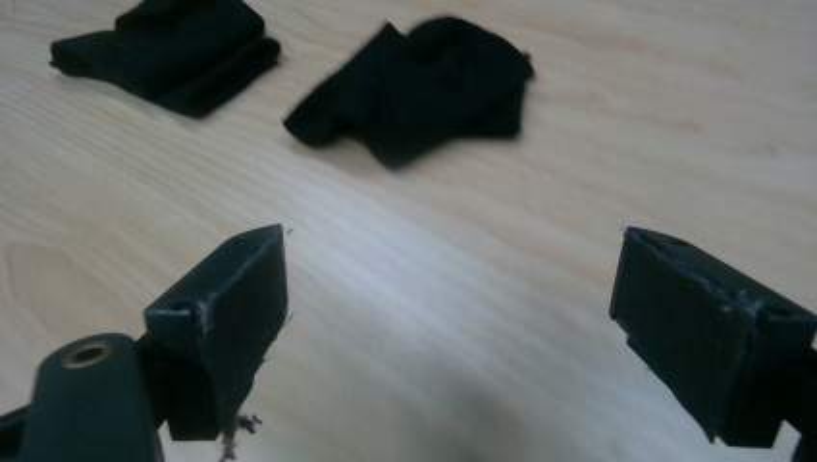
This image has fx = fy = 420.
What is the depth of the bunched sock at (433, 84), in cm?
21.3
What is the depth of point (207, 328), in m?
0.06
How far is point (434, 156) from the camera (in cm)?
20.3
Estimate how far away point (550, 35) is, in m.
0.27
